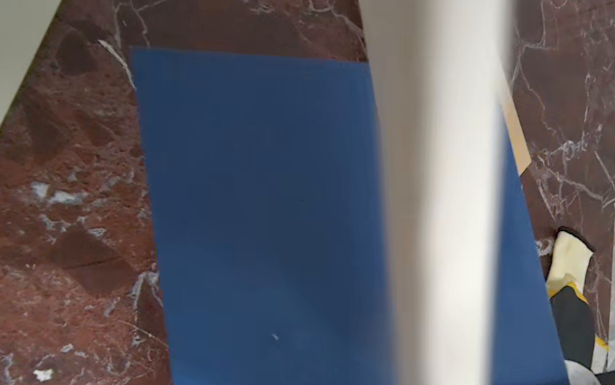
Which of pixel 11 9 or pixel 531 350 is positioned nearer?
pixel 531 350

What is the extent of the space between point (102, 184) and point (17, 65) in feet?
0.166

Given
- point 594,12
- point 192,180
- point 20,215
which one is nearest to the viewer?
point 192,180

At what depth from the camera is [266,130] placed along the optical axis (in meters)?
0.196

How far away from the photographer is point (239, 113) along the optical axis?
0.650 ft

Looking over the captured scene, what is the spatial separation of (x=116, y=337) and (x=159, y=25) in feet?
0.467

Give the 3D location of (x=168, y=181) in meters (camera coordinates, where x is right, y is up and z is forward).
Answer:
(-0.046, 0.002, 0.197)

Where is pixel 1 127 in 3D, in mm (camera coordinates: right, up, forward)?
(-116, 20, 242)

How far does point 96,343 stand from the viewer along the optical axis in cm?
24.9

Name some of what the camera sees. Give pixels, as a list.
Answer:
- letter paper (447, 187)

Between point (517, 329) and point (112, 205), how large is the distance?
19.1 cm

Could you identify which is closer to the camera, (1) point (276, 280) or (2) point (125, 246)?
(1) point (276, 280)

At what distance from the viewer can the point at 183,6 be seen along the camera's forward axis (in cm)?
28.9

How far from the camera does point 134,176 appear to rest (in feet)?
0.874

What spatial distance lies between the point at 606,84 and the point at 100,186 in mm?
599

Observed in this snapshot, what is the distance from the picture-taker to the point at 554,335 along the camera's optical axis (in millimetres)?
163

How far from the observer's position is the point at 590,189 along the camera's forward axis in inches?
21.81

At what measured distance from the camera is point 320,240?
0.188 metres
